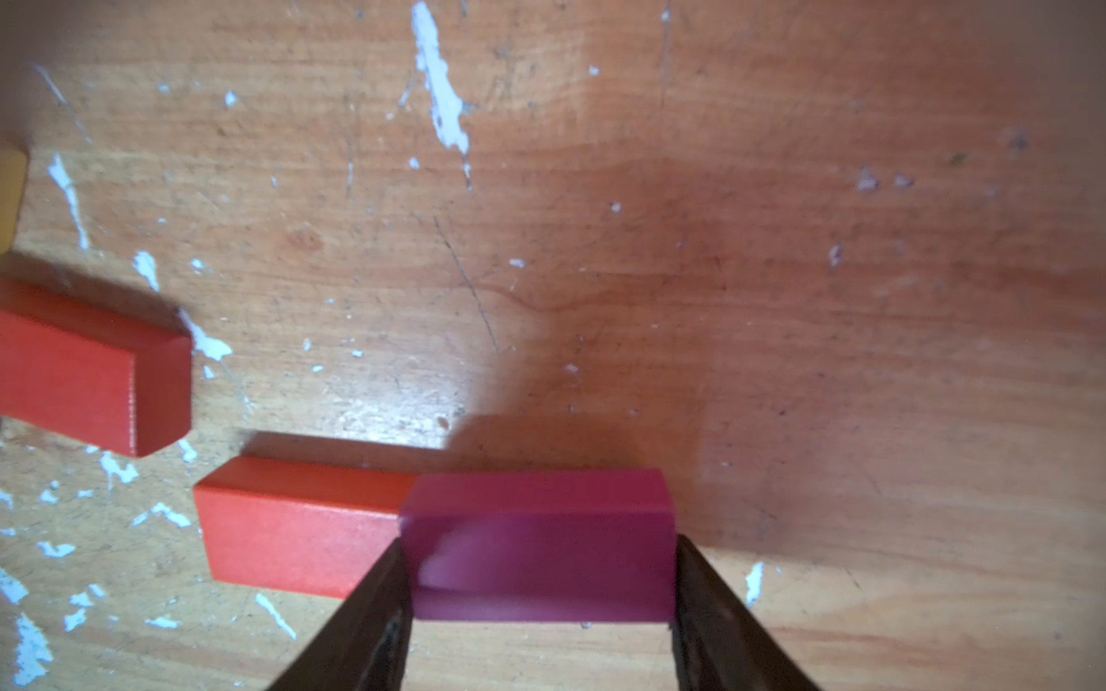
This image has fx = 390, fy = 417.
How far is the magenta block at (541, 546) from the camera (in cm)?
8.6
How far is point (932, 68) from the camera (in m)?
0.074
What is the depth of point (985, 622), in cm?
9.9
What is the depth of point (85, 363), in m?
0.093
